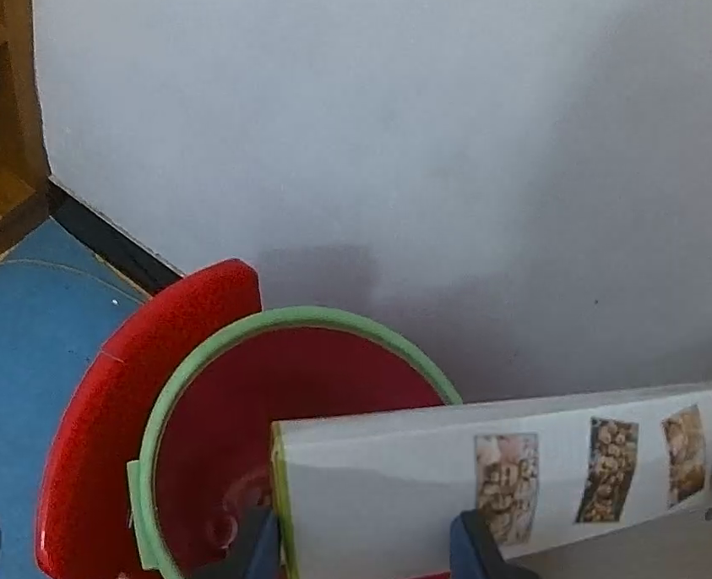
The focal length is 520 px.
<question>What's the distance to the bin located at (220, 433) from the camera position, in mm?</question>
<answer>449 mm</answer>
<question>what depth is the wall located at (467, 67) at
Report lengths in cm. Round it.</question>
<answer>34 cm</answer>
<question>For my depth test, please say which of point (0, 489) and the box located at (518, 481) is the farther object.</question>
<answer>point (0, 489)</answer>
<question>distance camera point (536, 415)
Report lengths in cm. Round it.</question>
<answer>13 cm</answer>
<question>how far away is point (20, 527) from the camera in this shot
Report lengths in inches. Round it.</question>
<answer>24 in</answer>
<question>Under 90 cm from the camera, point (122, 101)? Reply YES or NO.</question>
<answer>YES</answer>
